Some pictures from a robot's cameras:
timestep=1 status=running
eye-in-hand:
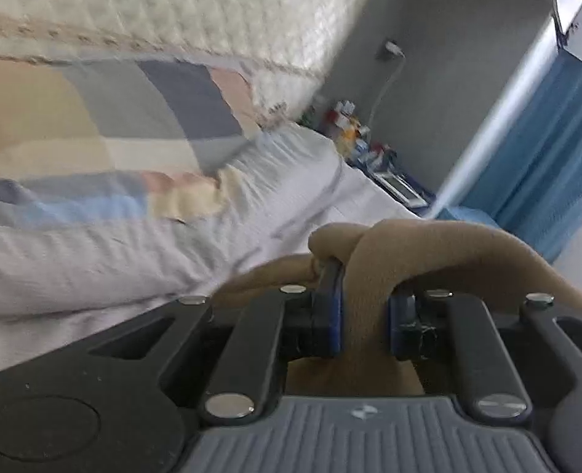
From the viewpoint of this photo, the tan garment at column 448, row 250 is 129 millimeters away.
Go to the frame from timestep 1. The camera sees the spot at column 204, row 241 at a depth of 569 millimeters.
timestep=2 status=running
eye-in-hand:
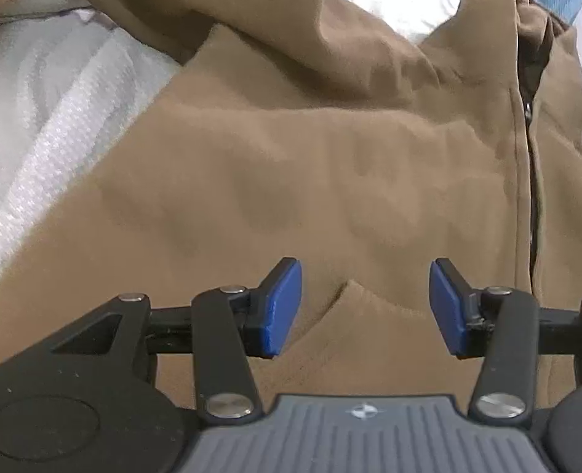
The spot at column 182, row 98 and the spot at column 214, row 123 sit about 36 millimeters from each other.
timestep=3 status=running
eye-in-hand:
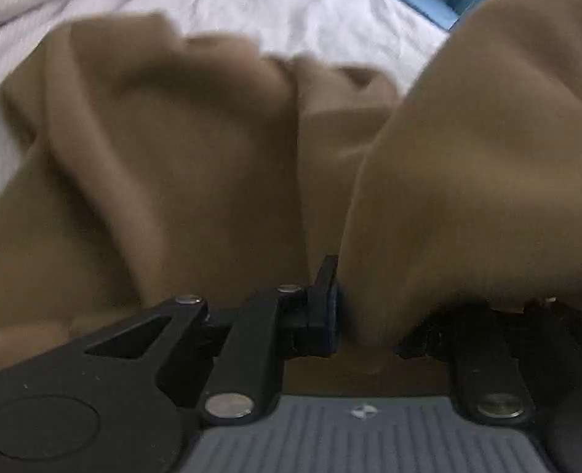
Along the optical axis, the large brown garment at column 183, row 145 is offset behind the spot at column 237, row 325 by 193 millimeters.
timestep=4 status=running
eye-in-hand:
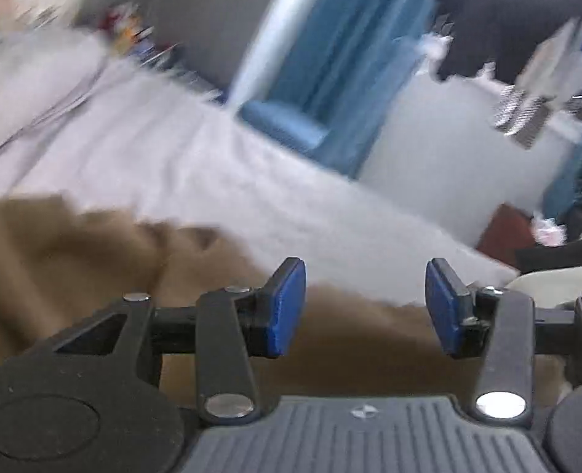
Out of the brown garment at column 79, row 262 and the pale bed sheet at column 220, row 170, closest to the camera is the brown garment.
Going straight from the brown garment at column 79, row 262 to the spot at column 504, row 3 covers 1560 millimeters.
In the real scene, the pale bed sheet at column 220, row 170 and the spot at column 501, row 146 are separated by 2264 millimeters, point to point.
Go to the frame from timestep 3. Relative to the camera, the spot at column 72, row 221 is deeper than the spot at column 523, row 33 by 158 millimeters.
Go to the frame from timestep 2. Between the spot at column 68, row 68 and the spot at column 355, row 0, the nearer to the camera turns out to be the spot at column 68, row 68.
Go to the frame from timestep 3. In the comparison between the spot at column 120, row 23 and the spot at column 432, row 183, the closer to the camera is the spot at column 432, row 183.
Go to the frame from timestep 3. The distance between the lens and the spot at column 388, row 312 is 104 millimeters.
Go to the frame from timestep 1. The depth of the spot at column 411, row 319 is 103 millimeters.
